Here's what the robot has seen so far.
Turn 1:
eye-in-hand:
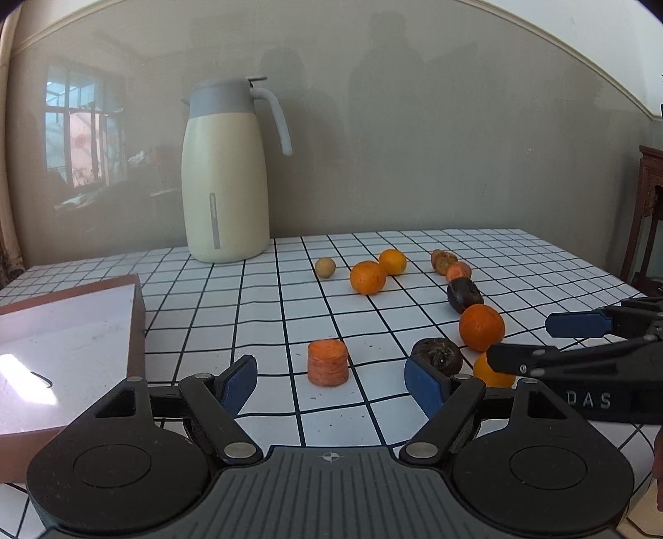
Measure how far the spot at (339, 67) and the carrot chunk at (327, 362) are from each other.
510mm
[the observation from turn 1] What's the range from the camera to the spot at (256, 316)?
302mm
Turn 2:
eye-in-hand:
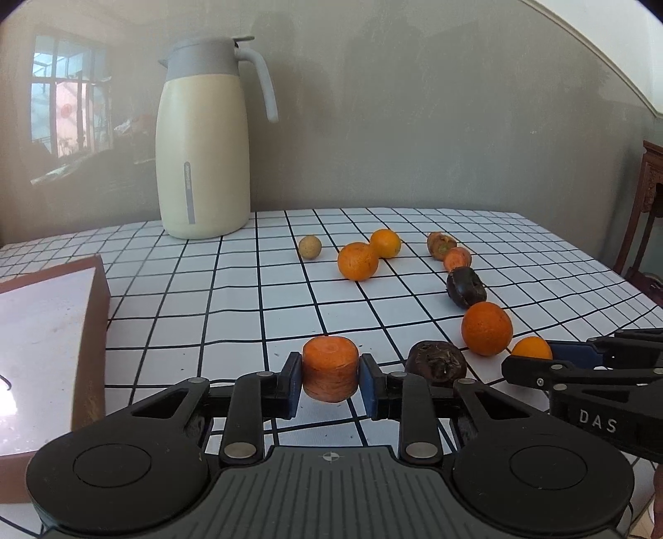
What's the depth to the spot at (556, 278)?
338mm
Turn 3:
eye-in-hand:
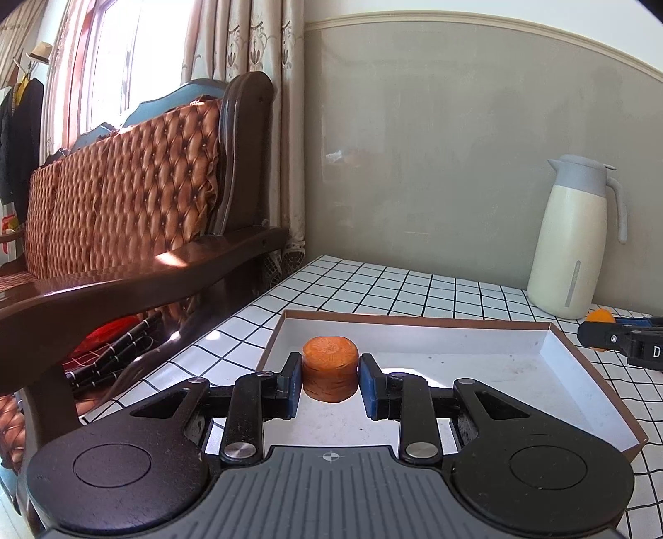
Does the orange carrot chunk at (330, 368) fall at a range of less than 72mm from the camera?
no
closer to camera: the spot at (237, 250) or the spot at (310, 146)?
the spot at (237, 250)
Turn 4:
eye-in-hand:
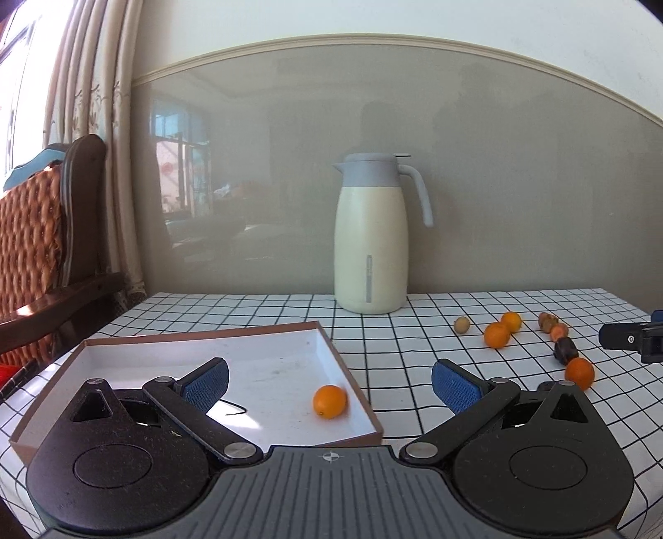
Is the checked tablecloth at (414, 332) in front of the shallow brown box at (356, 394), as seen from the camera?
no
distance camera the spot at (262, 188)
612mm
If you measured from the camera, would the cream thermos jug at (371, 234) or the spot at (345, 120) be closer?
the cream thermos jug at (371, 234)
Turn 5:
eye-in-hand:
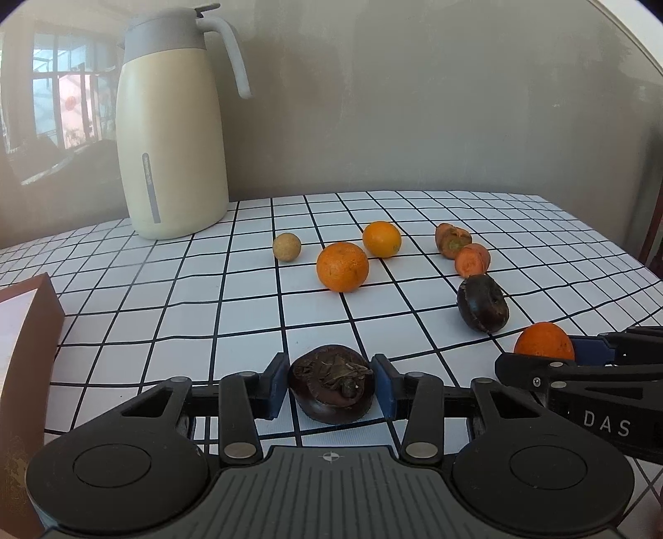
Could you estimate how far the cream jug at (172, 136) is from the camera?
261mm
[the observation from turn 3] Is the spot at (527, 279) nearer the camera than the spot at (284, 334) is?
no
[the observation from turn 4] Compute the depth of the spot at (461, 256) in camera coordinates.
621mm
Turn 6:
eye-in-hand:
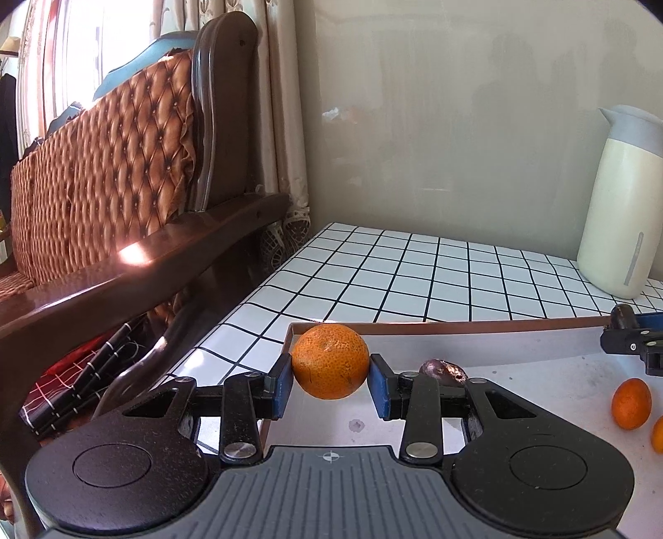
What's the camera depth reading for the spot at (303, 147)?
512mm
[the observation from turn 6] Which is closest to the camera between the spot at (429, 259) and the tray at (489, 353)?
the tray at (489, 353)
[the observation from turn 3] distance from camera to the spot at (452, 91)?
482mm
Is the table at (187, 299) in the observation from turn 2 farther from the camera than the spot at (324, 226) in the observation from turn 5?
no
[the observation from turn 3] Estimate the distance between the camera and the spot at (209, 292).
537mm
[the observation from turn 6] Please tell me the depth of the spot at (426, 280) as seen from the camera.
362mm
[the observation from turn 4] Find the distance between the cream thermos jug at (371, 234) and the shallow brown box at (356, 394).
293mm
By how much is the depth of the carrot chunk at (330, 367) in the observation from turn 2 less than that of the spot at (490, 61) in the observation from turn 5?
238mm
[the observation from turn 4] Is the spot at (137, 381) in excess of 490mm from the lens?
no
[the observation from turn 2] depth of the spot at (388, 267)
334mm
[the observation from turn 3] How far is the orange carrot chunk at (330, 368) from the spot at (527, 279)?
578mm
